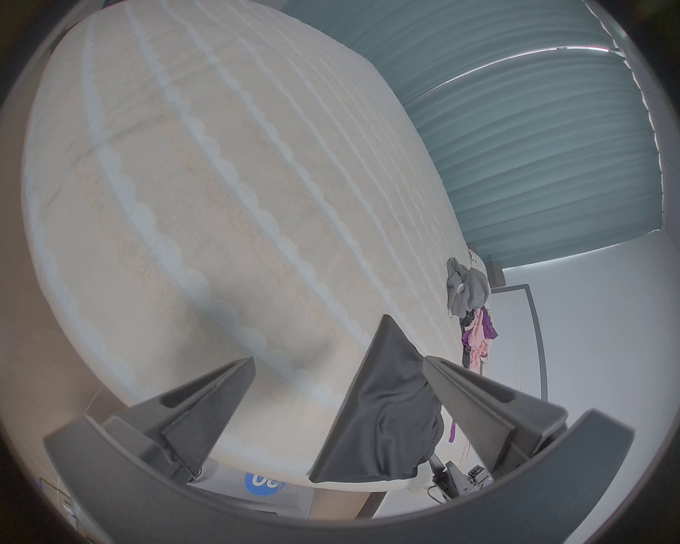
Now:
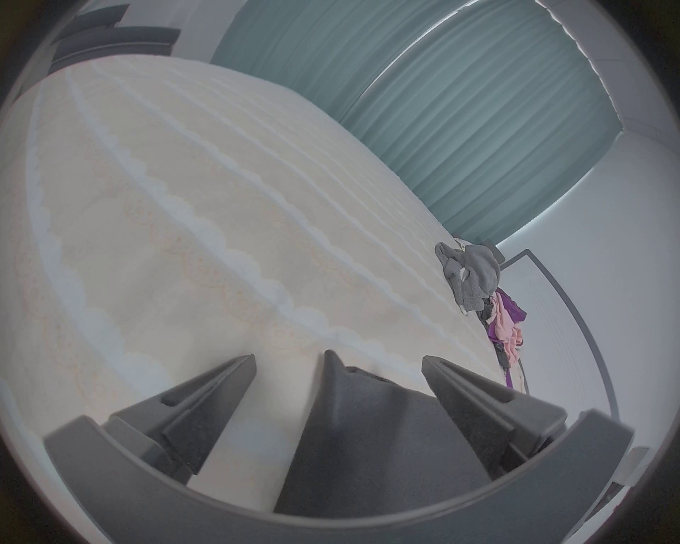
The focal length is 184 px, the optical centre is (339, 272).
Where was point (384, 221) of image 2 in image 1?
[421, 238]
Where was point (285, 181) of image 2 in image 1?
[379, 209]
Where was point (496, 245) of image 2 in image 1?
[503, 269]
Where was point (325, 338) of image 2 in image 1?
[387, 306]
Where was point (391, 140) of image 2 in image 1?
[446, 140]
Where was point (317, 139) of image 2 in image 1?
[392, 150]
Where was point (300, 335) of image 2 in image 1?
[380, 302]
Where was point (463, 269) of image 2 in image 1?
[462, 284]
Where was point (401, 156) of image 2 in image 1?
[449, 158]
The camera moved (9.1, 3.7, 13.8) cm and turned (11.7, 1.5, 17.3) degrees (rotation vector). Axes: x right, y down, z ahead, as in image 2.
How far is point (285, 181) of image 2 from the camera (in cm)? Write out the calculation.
In image 1: (379, 209)
Lens distortion: too large to triangulate
Depth ≈ 17.9 cm
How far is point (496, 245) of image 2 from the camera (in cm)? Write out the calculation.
In image 1: (503, 269)
Lens distortion: too large to triangulate
Depth ≈ 136.0 cm
